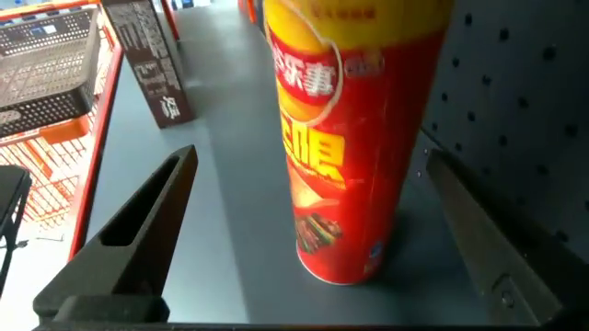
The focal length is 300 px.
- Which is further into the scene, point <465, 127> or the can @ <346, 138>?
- Point <465, 127>
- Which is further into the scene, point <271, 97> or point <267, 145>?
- Point <271, 97>
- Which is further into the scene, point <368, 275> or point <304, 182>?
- Point <368, 275>
